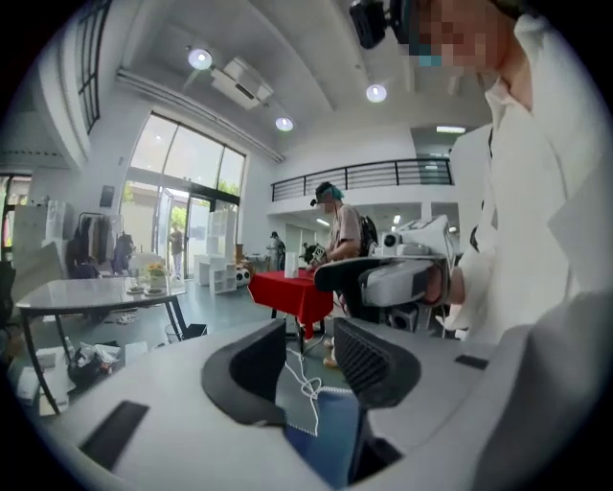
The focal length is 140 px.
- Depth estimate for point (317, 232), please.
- 8.60 metres.
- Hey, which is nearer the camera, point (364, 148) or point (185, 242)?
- Point (185, 242).
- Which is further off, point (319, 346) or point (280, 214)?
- Point (280, 214).
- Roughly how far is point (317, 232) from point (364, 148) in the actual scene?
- 5.37 metres.
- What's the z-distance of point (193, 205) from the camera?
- 3.46 metres.
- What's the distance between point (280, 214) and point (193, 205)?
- 3.31 metres.
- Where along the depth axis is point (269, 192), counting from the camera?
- 5.63 metres.
